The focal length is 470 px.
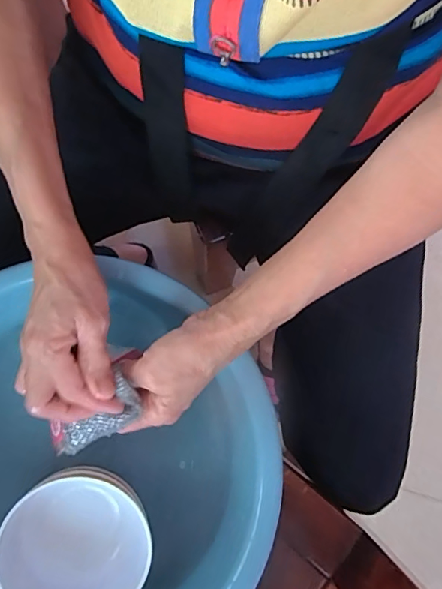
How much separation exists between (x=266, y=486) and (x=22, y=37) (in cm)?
36.9

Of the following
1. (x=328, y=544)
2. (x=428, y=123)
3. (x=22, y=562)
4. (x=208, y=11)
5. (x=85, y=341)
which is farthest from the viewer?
(x=328, y=544)

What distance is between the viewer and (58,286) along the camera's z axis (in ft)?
1.03

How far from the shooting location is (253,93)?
0.31 meters

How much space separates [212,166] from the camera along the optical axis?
405 millimetres

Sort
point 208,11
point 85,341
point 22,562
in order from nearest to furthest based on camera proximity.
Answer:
1. point 208,11
2. point 85,341
3. point 22,562

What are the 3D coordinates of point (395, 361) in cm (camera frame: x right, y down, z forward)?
(17.4, 6.5, 48.7)

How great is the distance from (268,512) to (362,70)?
323mm

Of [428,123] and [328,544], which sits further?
[328,544]

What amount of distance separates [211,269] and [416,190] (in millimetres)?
635

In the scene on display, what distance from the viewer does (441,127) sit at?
0.904ft

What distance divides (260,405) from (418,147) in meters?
0.22

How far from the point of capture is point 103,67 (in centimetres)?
37.6

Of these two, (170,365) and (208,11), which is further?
(170,365)

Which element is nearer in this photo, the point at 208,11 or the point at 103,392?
the point at 208,11

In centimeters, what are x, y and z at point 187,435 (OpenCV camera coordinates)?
(-3.2, 13.1, 44.9)

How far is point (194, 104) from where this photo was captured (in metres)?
0.32

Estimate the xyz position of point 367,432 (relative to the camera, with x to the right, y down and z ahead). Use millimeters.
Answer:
(151, 142, 510)

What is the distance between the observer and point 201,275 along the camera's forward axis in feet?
3.00

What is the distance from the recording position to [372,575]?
417 millimetres

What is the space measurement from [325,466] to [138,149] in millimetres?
395

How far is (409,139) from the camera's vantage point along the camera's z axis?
29.0 centimetres

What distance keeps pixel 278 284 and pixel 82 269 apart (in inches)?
5.33
